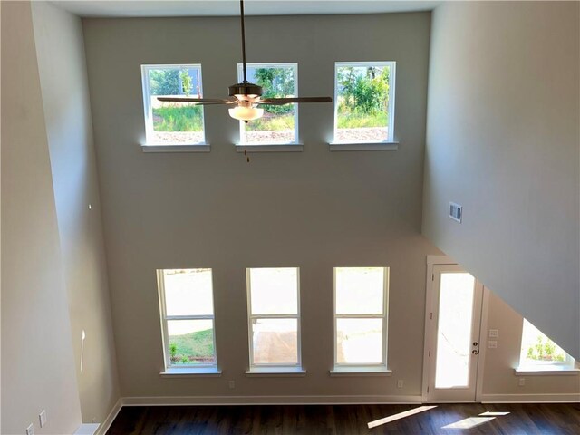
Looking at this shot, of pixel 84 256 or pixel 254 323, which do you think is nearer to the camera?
pixel 84 256

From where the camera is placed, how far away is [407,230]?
5.14m

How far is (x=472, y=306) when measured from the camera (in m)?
5.43

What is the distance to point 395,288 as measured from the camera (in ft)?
17.5

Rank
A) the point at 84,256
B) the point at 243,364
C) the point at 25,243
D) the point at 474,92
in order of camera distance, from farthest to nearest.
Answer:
the point at 243,364
the point at 84,256
the point at 474,92
the point at 25,243

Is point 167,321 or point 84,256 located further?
point 167,321

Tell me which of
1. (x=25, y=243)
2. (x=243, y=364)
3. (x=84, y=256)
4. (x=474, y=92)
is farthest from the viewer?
(x=243, y=364)

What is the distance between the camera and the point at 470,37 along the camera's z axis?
3.57 metres

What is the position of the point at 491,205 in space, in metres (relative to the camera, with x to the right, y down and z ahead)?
(1.64, -0.10, 3.19)

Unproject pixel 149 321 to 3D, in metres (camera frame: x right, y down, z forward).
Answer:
(-1.94, 1.44, 5.43)

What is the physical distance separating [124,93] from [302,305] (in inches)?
140

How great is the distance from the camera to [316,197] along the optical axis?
5055 millimetres

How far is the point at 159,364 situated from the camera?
5.53m

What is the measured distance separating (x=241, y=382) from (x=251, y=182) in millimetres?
2874

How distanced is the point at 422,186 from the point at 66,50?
4454 millimetres

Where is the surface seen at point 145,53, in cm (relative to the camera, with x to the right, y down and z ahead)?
(-175, -198, 473)

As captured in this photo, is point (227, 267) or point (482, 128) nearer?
point (482, 128)

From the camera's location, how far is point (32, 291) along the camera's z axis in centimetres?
302

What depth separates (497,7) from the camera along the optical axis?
9.95 ft

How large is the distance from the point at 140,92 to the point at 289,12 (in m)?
2.05

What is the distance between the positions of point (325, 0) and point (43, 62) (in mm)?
2977

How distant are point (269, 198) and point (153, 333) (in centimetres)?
251

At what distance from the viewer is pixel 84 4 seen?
13.6ft
